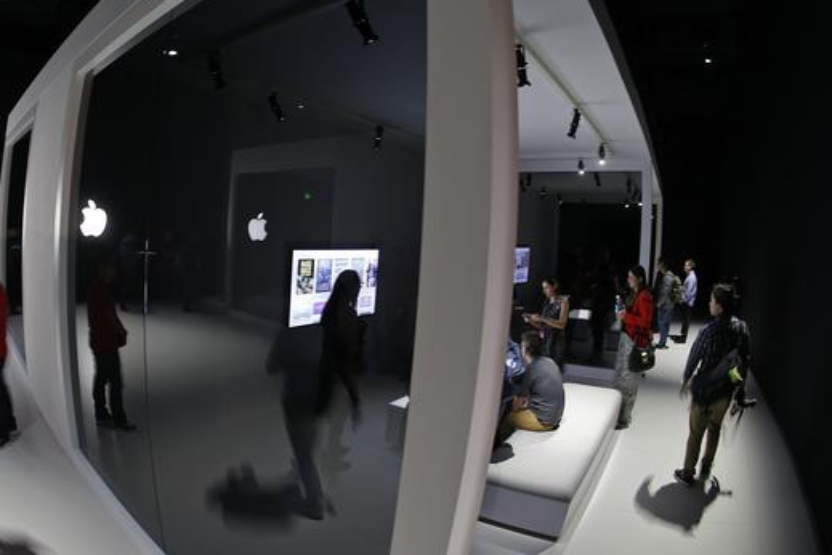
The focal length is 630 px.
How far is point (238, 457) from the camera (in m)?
3.105
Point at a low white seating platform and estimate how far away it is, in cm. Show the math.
Pixel: (553, 465)
Endpoints: (505, 526), (614, 390)
Size in the image = sqrt((614 - 505)^2 + (526 - 390)^2) = 174 px
Actual size: about 138.0 cm
Depth = focal length * actual size / size in the image = 630 * 138.0 / 174 = 499.7 cm
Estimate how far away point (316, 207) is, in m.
2.588
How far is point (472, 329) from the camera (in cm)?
190.7
